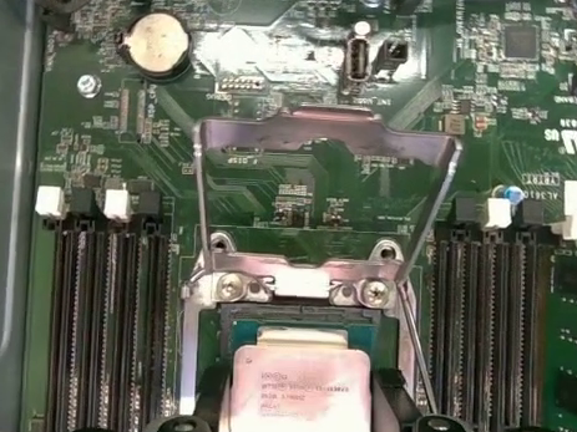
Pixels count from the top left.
| the round coin cell battery near (x=155, y=45) depth from viewpoint | 158 mm |
| point (x=431, y=39) distance from the round coin cell battery near (x=155, y=45) | 93 mm |
| Euclidean distance point (x=424, y=366) to point (x=535, y=150) | 81 mm |
| lens-to-point (x=431, y=39) distance | 167 mm |
| measured depth of point (x=354, y=19) | 166 mm |
| range point (x=15, y=178) to point (x=354, y=19) | 123 mm |
